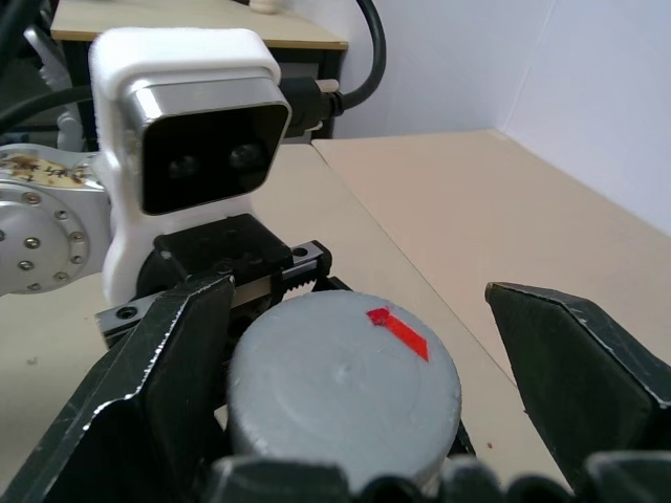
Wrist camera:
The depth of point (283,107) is 0.11 meters.
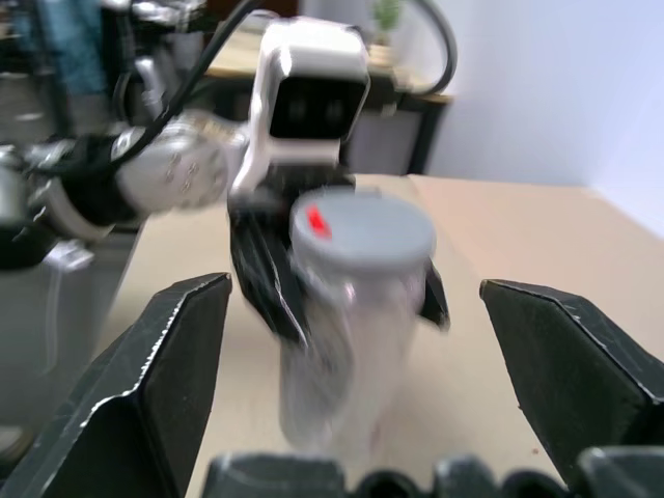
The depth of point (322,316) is 0.14 meters.
